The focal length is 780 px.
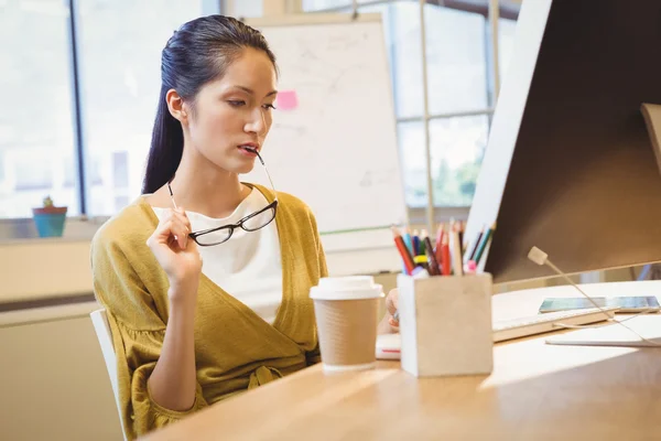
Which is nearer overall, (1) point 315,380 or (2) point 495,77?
(1) point 315,380

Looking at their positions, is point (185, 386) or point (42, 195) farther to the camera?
point (42, 195)

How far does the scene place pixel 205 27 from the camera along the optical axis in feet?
4.81

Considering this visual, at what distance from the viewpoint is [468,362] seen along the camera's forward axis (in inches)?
33.1

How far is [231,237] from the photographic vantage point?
1.45 meters

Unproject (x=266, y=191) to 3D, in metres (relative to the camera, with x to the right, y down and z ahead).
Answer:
(-0.13, -0.06, 1.55)

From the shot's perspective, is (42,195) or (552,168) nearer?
(552,168)

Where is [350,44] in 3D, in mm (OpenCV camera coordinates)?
(71, -608, 2689)

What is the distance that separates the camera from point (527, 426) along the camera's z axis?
65 centimetres

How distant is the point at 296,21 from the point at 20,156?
1003 mm

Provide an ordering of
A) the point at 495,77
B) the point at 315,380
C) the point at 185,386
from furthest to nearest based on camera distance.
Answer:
the point at 495,77 > the point at 185,386 > the point at 315,380

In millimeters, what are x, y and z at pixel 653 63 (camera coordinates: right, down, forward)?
(386, -188, 929)

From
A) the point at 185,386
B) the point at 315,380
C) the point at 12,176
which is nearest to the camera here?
the point at 315,380

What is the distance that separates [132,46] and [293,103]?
57cm

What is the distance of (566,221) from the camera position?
2.98 ft

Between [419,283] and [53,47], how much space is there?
1.95 m

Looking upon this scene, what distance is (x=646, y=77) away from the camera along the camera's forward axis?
926mm

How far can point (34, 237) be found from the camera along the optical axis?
2.30m

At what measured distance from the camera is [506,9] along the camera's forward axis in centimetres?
291

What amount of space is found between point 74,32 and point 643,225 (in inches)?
78.3

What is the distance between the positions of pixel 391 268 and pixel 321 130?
540mm

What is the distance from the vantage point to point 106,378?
7.29ft

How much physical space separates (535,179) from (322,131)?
71.1 inches
